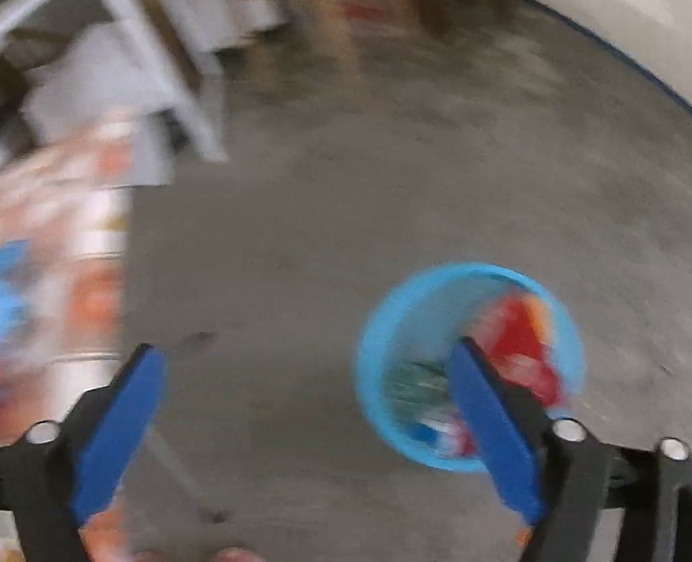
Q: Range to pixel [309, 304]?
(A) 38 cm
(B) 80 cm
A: B
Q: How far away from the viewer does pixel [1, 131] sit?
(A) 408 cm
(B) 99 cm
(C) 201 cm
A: B
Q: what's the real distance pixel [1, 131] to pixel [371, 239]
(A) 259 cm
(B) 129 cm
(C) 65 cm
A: B
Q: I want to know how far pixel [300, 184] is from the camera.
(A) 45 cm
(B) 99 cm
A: B
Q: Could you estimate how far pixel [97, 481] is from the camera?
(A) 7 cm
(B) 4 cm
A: A
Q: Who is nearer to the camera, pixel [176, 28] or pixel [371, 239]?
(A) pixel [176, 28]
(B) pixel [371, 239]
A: B
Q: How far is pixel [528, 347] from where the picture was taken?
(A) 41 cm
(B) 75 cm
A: A
